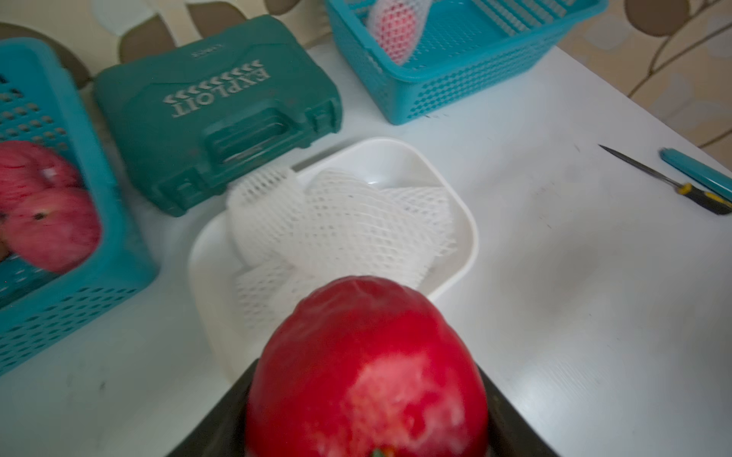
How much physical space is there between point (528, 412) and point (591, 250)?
19.8 cm

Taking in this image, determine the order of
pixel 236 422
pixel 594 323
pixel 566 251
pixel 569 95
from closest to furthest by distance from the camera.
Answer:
pixel 236 422
pixel 594 323
pixel 566 251
pixel 569 95

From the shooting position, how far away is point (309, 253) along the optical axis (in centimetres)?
22.8

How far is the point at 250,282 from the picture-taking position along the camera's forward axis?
250mm

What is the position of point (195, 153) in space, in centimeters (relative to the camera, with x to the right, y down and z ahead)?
(-17.6, -7.1, 26.5)

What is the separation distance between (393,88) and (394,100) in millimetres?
20

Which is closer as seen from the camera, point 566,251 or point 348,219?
point 348,219

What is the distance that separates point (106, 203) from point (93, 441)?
0.625 feet

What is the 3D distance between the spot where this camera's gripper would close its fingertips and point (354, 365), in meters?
0.04

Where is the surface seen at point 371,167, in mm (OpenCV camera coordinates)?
(8, -66, 303)

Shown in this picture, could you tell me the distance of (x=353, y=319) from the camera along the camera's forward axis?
2.56 inches

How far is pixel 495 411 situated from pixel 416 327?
0.03 metres

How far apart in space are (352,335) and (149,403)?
27.9cm

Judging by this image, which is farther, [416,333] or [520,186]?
[520,186]

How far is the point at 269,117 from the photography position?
1.005ft

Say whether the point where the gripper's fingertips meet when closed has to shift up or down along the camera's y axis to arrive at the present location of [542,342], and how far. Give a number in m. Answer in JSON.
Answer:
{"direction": "down", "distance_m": 0.064}

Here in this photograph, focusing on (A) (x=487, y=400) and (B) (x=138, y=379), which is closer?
(A) (x=487, y=400)

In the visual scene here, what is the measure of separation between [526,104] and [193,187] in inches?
18.95

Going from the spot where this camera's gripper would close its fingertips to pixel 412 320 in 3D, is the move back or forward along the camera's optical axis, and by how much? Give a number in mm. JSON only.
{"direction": "back", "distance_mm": 30}

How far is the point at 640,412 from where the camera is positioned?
0.25 meters

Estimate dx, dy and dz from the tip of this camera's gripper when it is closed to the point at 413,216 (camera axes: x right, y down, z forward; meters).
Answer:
(0.046, -0.060, 0.148)

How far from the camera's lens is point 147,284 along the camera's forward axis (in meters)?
0.26

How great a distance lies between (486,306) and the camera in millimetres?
280

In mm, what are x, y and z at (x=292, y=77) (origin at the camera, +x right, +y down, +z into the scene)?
(-90, -174, 316)

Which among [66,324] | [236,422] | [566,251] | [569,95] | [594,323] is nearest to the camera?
[236,422]

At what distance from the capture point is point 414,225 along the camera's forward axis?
24.2cm

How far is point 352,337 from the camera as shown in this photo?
0.06m
